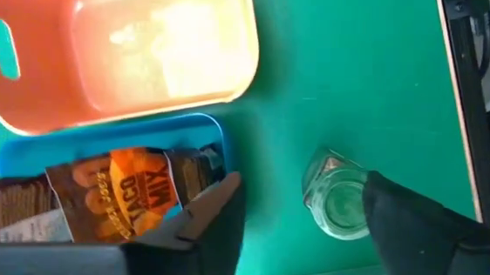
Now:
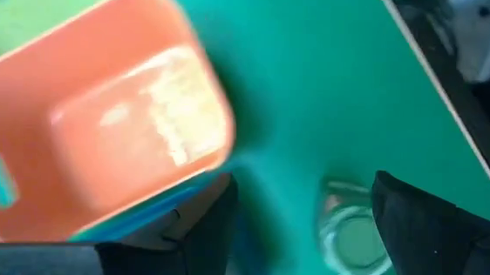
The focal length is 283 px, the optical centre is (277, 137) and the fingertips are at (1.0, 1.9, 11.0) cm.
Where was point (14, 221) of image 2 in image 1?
[16, 95]
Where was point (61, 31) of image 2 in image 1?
out of view
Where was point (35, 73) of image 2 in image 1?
out of view
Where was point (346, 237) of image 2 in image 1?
[335, 197]
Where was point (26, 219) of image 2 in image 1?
[28, 97]
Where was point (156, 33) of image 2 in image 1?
out of view
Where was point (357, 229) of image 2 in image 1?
[347, 192]
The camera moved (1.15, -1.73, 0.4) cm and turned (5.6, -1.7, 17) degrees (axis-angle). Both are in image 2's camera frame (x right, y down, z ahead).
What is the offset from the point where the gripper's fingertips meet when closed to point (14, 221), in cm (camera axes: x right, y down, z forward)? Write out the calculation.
Match in image 1: (16, 95)
Lens distortion: small
Without the rotation = (16, 95) rotated by (-5.6, 1.7, -17) degrees = (33, 198)
Parallax in y = 198 − 221 = -23 px
Pixels from centre = 198 − 137 = 61 px
Depth = (focal length × move down − pixels from centre × move ahead) ÷ parallax = (283 × (-1.73) − 61 × 0.4) ÷ (-23) = (-489.59 − 24.4) ÷ (-23) = -513.99 ÷ (-23) = 22.3 cm
Right of the camera ≈ -21.0 cm
Down from the camera ≈ 6.7 cm
Offset = (right, down, depth) − fingertips = (-21.0, 6.7, 22.3) − (1.0, 1.9, 11.0) = (-22.0, 4.8, 11.3) cm
Would the fingertips close on that exact spot? no
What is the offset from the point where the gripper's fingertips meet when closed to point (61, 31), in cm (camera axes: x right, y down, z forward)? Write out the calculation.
Match in image 1: out of view, so can't triangulate
Depth by eye ≈ 21.0 cm
Right of the camera ≈ -16.2 cm
Down from the camera ≈ -8.0 cm
Offset = (right, down, depth) − fingertips = (-16.2, -8.0, 21.0) − (1.0, 1.9, 11.0) = (-17.2, -9.9, 10.0) cm
Would the fingertips close on that exact spot? no
